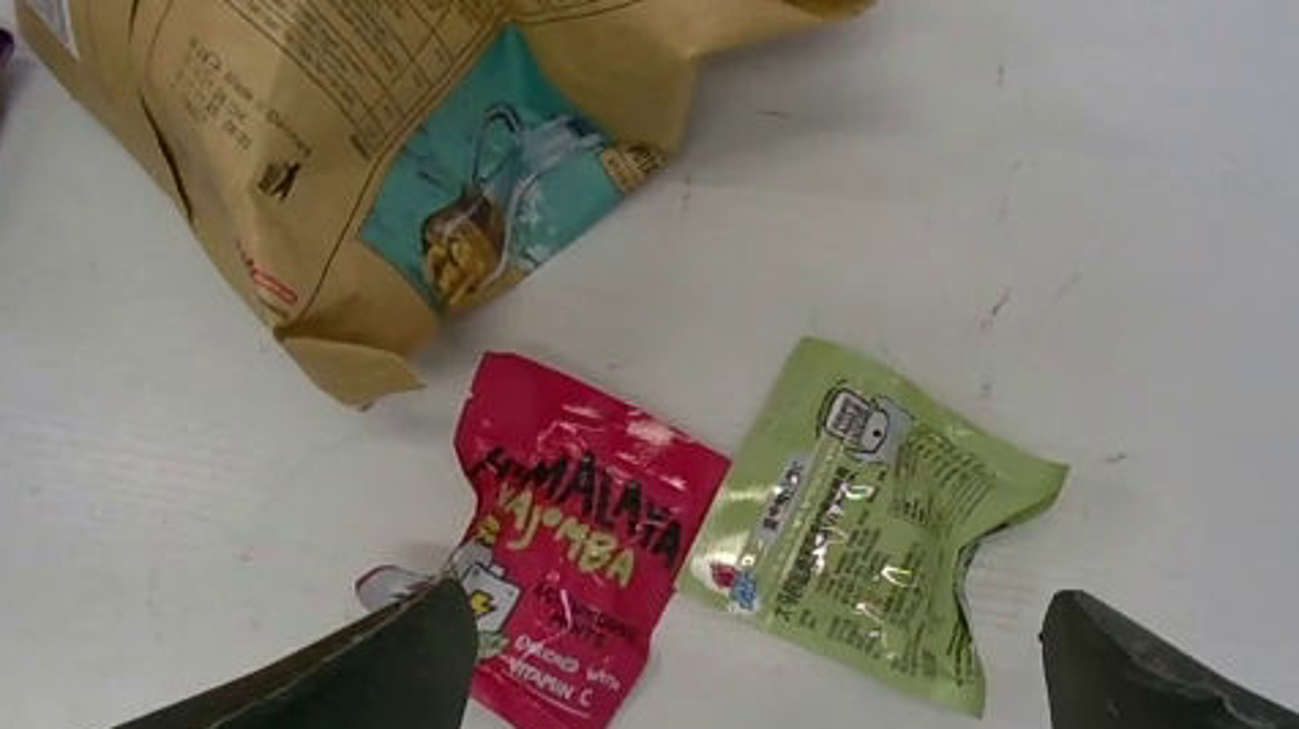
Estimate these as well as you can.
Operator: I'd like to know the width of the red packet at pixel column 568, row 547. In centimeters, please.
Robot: A grasp on the red packet at pixel column 568, row 547 requires a jaw opening of about 6.4 centimeters.
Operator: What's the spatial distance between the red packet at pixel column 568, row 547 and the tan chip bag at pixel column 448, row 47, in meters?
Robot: A string stretched from the red packet at pixel column 568, row 547 to the tan chip bag at pixel column 448, row 47 would measure 0.141 meters.
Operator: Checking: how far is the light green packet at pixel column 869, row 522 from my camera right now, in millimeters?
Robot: In camera coordinates, the light green packet at pixel column 869, row 522 has a depth of 322 millimeters.
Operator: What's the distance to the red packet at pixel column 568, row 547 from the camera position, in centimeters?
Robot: The red packet at pixel column 568, row 547 appears at a camera distance of 31.9 centimeters.
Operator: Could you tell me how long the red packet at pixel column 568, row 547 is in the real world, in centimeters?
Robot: The longest side of the red packet at pixel column 568, row 547 is approximately 9.9 centimeters.
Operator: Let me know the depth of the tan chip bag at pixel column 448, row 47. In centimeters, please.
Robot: The tan chip bag at pixel column 448, row 47 appears at a camera distance of 27.8 centimeters.
